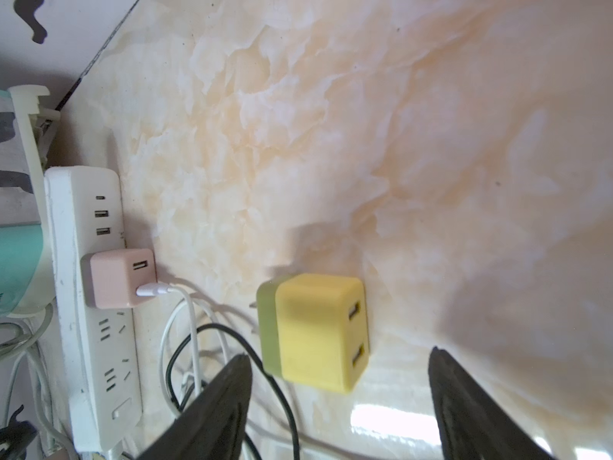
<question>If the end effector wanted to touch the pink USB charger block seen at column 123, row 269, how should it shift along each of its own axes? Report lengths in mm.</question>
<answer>168 left, 33 down and 100 forward</answer>
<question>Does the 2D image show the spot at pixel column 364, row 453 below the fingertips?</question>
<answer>Yes</answer>
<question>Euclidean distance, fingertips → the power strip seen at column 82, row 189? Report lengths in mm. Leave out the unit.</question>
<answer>258</answer>
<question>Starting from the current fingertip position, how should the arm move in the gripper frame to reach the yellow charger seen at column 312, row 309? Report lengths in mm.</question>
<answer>11 left, 8 up and 20 forward</answer>
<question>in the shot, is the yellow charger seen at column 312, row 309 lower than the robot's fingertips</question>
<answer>No</answer>
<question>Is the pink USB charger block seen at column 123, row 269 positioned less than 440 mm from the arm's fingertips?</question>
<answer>Yes</answer>
